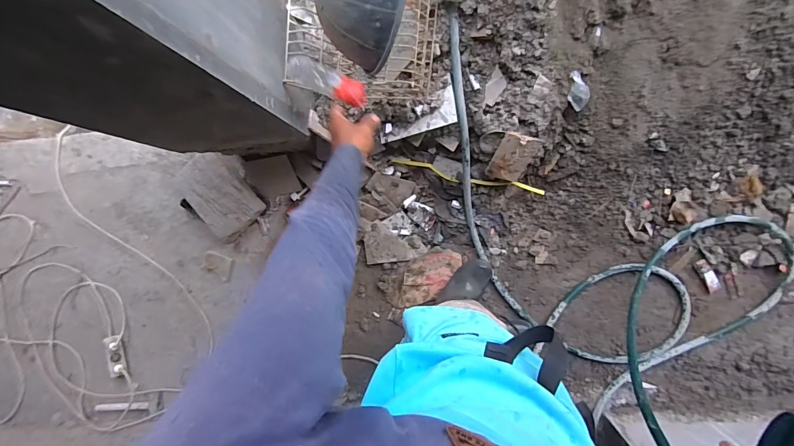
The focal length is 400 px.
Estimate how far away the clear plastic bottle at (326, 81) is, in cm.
87.3
